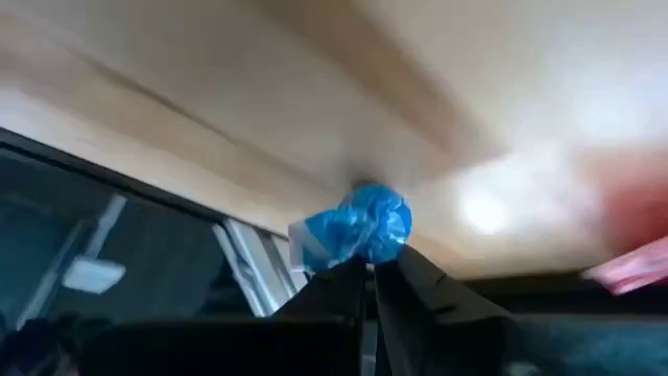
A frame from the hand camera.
Along the camera's viewing axis, the blue-headed lollipop at [359, 230] is 9.2 cm out.
distance from point [234, 248] to the blue-headed lollipop at [359, 230] is roughly 6.1 cm
The 3D distance between point [300, 99] and point [223, 103] comes to 1.6 cm.
In the real scene, point [425, 320] and point [368, 31] are separated by 4.9 cm, point to point.
The z-distance from the camera to point [368, 31] is 4.8 cm.
Point [170, 188] and point [182, 101] differ in depth, and the closer of them is point [182, 101].
Between point [234, 248] and point [223, 103], the greater distance from the camera belongs to point [234, 248].
